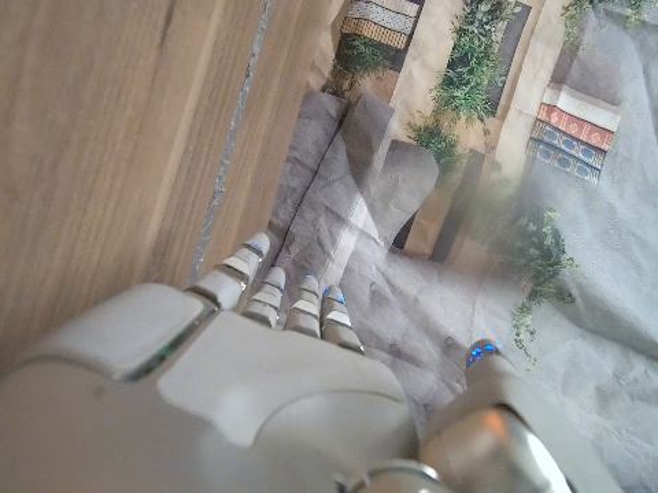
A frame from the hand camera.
depth at pixel (521, 311) ... 55.3 cm.
pixel (374, 306) depth value ... 51.9 cm.
pixel (522, 47) depth estimate ... 56.2 cm.
more remote of pixel (155, 158) and pixel (517, 254) ... Pixel (517, 254).
d(pixel (374, 306), pixel (521, 311)) ... 27.3 cm.
